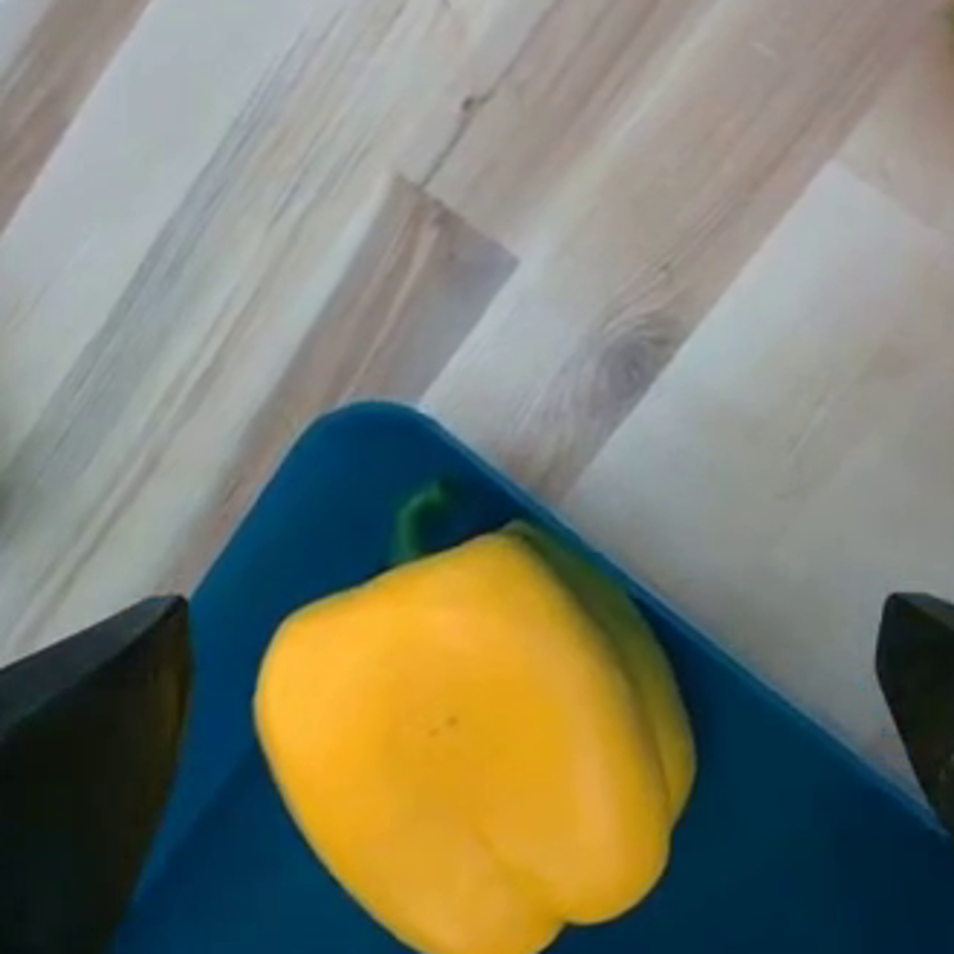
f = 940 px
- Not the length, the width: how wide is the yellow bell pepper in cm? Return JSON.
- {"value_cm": 7.6}
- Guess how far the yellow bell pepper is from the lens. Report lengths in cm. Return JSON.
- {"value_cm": 16.0}
